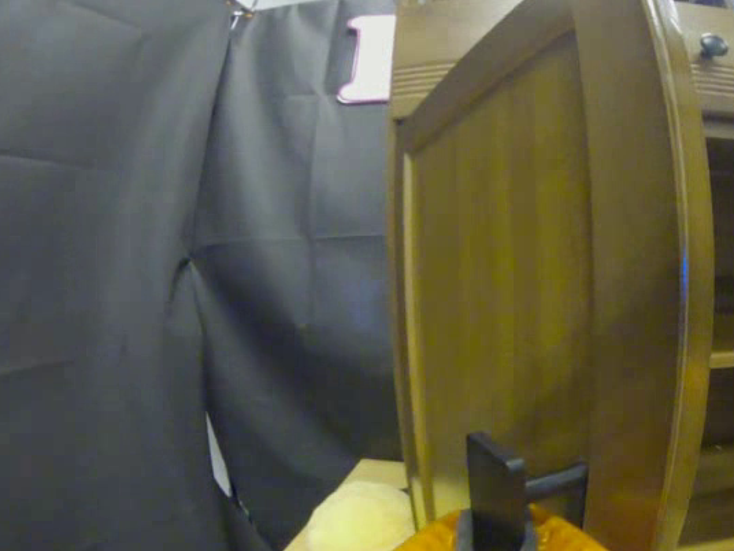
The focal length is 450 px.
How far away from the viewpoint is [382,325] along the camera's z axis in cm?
99.5

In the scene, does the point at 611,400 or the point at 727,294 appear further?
the point at 727,294

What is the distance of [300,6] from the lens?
112.5cm

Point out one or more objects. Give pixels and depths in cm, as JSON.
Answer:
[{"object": "small knob", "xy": [712, 45], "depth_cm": 25.5}]

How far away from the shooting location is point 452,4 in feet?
1.225

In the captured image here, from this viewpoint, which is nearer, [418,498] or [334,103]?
[418,498]

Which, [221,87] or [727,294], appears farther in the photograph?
[221,87]

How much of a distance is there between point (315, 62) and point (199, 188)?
19.27 inches

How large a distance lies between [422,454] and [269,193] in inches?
33.98

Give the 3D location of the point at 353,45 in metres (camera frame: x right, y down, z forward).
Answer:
(-0.080, -0.706, 1.058)

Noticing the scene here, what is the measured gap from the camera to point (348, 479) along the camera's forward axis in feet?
3.134

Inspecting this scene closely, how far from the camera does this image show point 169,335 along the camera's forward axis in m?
0.961

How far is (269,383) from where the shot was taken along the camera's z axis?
106.7 cm

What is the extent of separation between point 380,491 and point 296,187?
786mm

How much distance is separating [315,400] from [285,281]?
1.095 feet

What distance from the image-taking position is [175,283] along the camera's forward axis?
3.360 feet

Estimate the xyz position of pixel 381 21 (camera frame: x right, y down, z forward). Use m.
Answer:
(-0.015, -0.796, 1.036)

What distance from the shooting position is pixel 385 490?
63.5 cm
